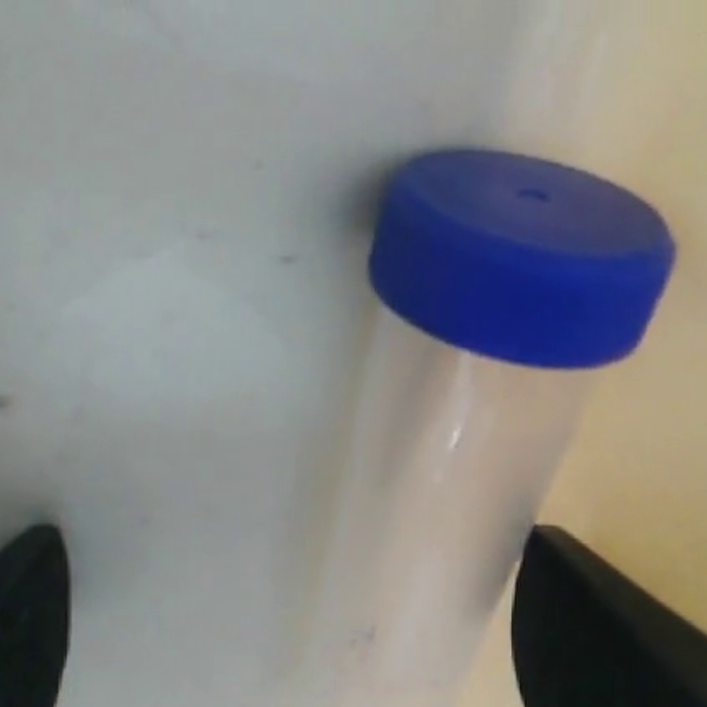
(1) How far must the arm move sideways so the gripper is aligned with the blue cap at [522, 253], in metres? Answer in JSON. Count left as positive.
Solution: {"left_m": -0.024}
